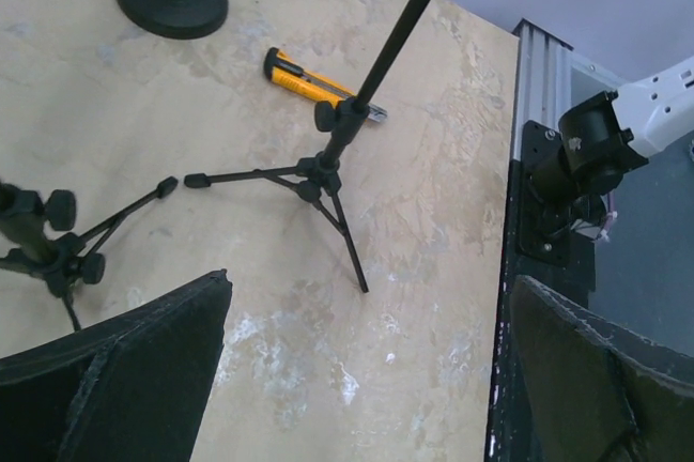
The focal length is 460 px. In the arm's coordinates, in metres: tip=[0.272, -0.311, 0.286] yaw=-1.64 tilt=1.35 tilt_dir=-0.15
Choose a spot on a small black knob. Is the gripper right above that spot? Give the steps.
Small black knob: at (62, 200)
Where the gripper would land: (268, 388)
Offset right in the picture ≈ -0.130 m
Offset up in the picture ≈ 0.065 m
Picture right, in the arm's axes = (cos(yaw), sin(yaw)) = (cos(-1.64), sin(-1.64)) = (-0.069, -0.998)
Picture up, in the arm's axes = (-sin(yaw), cos(yaw)) = (0.998, -0.069)
Move = offset right * picture right + offset up * picture up = -0.130 * (-0.069, -0.998) + 0.065 * (0.998, -0.069) = (0.074, 0.125) m
Target = tip + move = (0.272, -0.311) + (0.074, 0.125) = (0.346, -0.186) m
Length of the move = sqrt(0.074^2 + 0.125^2) = 0.145 m
Lined up (within 0.02 m)? 0.145 >= 0.02, so no
